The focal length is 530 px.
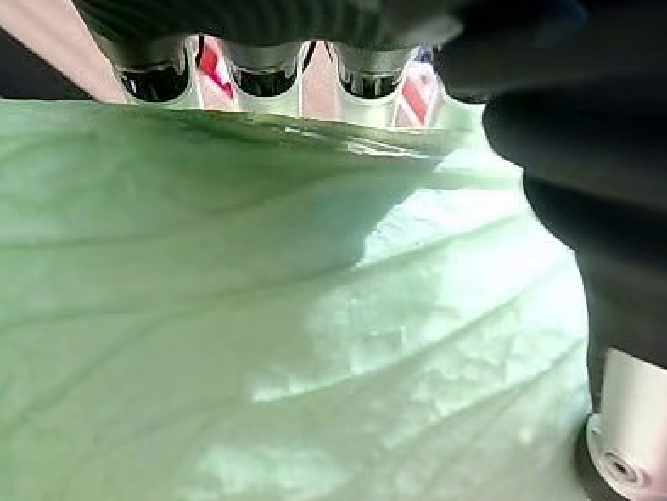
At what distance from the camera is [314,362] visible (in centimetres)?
9.8

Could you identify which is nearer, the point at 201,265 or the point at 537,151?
the point at 537,151

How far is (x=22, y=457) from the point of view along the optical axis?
8.5 cm

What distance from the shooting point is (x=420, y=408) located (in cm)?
9.9

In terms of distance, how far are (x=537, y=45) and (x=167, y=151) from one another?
7.8cm

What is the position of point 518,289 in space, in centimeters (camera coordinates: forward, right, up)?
(11.5, 4.0, -0.9)

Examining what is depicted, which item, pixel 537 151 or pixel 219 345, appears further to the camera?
pixel 219 345

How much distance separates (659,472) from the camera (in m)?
0.081

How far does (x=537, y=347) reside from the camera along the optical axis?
10.8 cm

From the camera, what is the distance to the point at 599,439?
90mm

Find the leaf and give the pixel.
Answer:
[140,371]

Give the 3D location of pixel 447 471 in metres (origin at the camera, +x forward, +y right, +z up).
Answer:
(0.099, 0.022, -0.043)

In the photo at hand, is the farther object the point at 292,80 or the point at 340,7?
the point at 292,80

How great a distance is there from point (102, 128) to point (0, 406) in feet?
0.191

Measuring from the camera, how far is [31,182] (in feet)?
0.334

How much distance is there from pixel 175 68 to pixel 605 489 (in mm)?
119

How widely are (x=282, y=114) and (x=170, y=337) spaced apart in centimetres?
6.7

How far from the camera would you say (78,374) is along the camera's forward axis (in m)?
0.090
